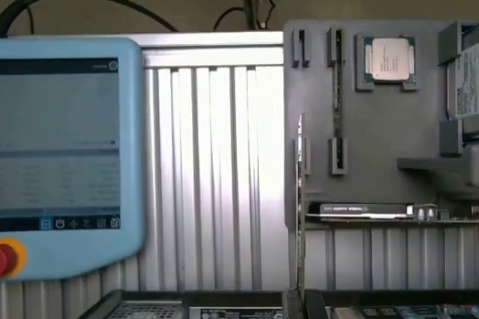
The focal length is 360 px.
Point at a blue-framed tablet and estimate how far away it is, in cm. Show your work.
Location: (63, 196)
Edge pixels: (63, 38), (63, 278)
Span in pixels = 278 − 38 = 240 px
Physical span ≈ 22.5 cm
Distance from the camera = focal length × physical span / span in pixels = 360 × 22.5 / 240 = 33.8 cm
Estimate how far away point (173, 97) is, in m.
0.38
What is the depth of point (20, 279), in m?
0.33
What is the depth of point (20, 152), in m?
0.34
